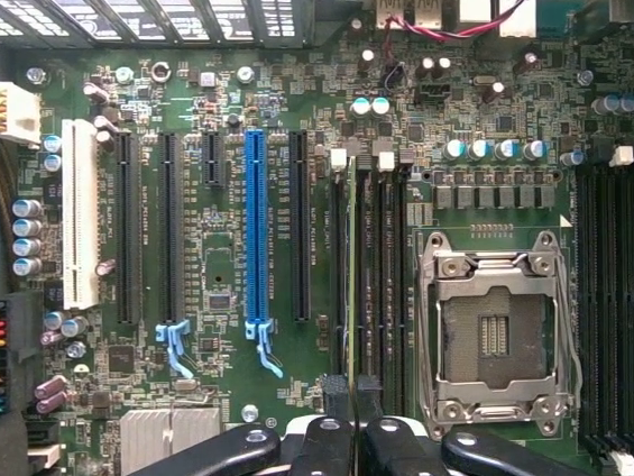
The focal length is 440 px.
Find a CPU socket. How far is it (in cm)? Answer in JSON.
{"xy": [496, 327], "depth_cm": 21.9}
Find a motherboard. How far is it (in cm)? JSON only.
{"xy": [217, 97], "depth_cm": 21.6}
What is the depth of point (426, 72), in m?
0.21
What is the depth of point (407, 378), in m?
0.22
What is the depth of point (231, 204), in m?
0.22
